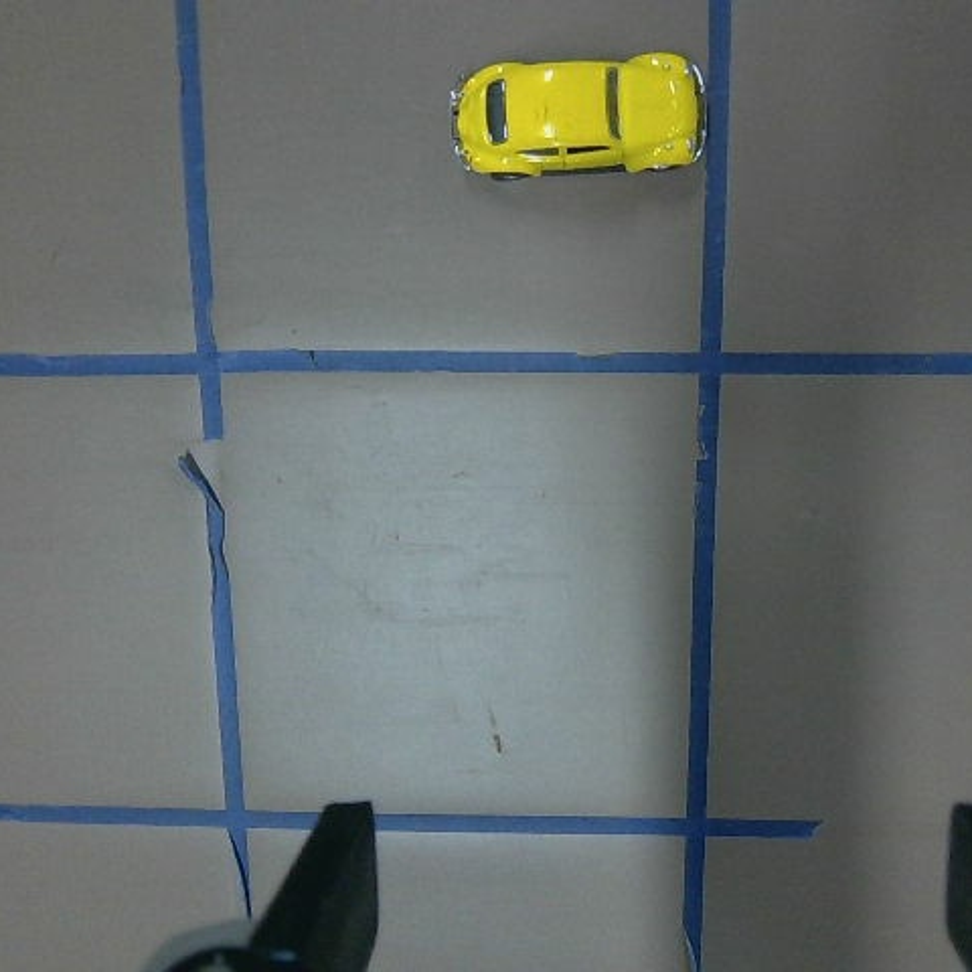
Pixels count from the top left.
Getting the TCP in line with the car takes 2 cm left and 19 cm up.
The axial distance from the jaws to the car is 26 cm.
